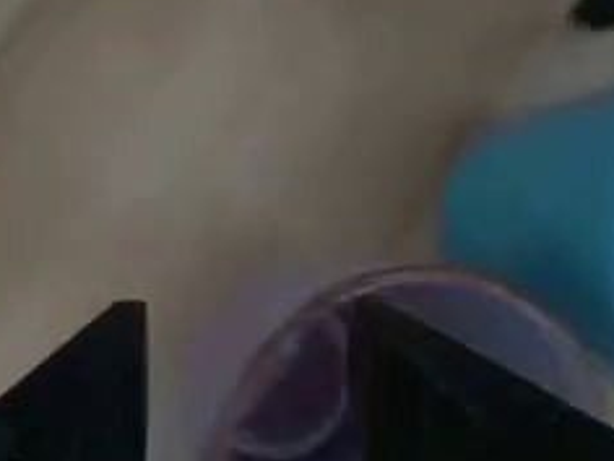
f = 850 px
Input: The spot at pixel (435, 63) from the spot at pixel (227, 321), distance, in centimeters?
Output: 11.0 cm
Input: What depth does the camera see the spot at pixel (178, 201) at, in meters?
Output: 0.258 m
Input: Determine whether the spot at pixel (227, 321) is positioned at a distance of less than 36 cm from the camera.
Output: yep
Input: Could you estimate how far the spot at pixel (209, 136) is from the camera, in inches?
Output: 10.3 in
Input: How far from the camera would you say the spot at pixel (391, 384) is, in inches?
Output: 3.6 in
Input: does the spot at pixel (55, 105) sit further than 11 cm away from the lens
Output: yep
